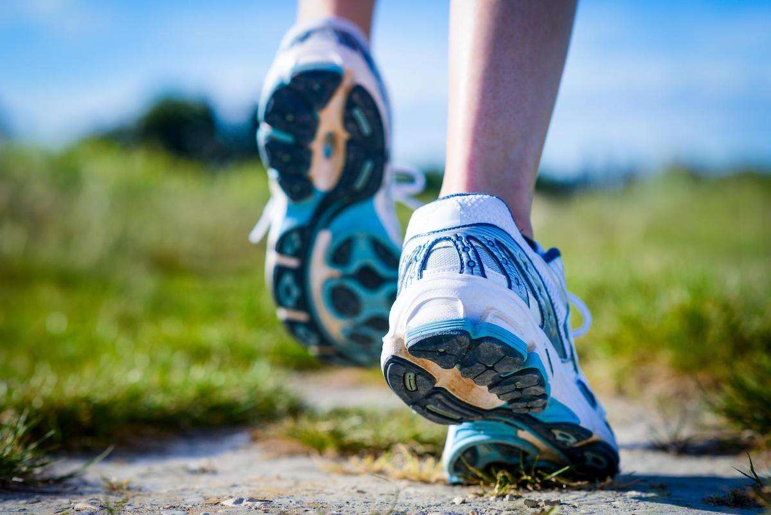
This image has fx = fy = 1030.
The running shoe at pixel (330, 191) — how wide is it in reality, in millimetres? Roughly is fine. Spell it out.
One hundred four millimetres

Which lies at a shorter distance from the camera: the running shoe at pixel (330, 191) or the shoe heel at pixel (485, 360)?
The shoe heel

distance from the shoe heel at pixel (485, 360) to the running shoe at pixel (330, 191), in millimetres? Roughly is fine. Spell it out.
Two hundred thirty-six millimetres

